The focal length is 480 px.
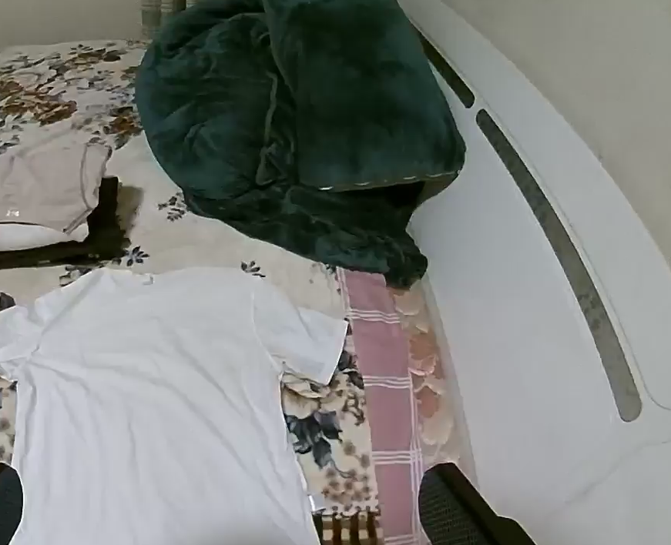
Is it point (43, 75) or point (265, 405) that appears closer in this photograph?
point (265, 405)

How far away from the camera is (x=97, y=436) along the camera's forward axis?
680mm

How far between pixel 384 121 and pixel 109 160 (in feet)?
2.262

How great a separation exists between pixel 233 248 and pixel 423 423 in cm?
53.6

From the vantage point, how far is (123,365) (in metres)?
0.773

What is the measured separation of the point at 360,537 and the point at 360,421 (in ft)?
0.700

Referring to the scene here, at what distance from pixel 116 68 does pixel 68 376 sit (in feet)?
3.929

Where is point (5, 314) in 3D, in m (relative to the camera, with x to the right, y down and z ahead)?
(-0.610, 0.067, 0.750)

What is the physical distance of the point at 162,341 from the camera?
0.827 metres

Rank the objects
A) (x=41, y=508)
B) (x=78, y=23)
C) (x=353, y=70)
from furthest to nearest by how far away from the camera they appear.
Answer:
(x=78, y=23), (x=353, y=70), (x=41, y=508)

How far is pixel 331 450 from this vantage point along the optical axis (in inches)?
31.47

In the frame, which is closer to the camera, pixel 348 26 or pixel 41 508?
pixel 41 508

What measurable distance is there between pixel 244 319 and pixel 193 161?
0.421m

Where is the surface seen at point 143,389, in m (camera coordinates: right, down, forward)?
(-0.324, 0.198, 0.762)

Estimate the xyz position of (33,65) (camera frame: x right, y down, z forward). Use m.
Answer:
(-1.027, -0.802, 1.388)

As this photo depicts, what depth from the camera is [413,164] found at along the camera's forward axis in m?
1.112

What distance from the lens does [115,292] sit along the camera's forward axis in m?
0.857

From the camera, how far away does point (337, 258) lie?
3.514ft

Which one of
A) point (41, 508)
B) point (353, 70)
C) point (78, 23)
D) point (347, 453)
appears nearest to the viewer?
point (41, 508)

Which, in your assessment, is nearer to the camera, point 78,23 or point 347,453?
point 347,453

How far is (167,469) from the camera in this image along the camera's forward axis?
2.252 feet

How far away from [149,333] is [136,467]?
0.841 ft

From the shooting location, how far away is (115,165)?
43.67 inches
